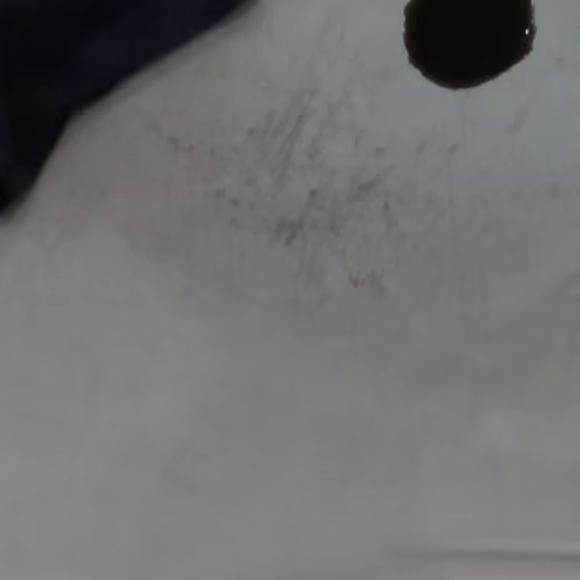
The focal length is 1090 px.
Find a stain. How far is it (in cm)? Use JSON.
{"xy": [467, 15], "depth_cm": 27.8}
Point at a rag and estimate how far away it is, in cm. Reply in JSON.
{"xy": [72, 22], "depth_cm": 32.0}
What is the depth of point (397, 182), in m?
0.27
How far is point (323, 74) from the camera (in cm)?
29.4
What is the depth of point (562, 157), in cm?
25.3
